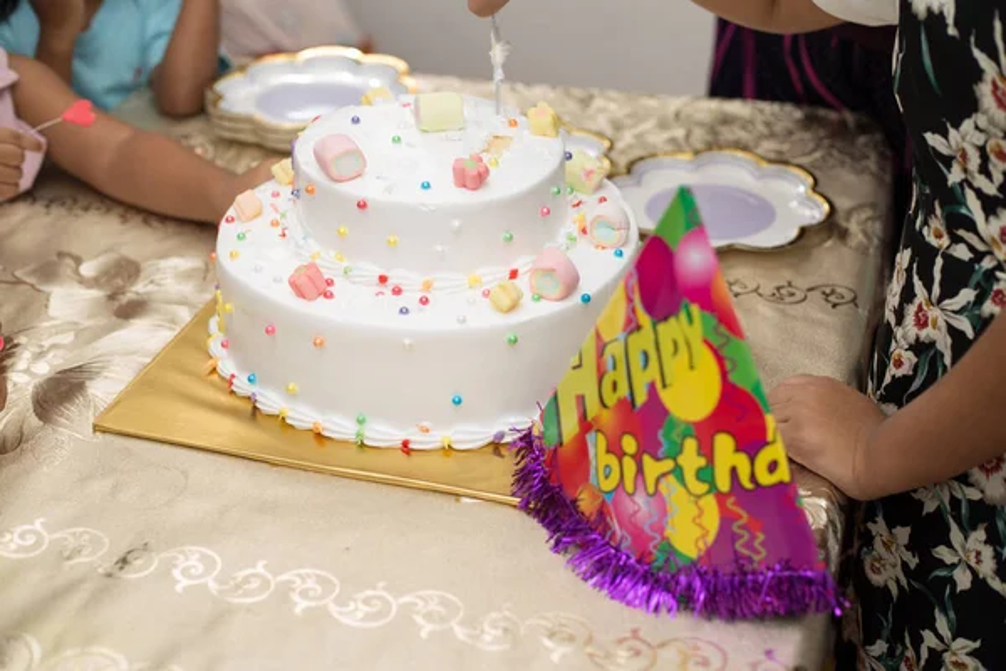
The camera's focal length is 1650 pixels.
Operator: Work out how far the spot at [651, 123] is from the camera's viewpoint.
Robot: The depth is 51.4 in.
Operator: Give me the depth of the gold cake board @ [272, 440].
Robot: Roughly 35.8 in.
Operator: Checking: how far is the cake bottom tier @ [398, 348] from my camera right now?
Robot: Estimated at 34.4 in.
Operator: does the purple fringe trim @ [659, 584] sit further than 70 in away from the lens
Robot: no
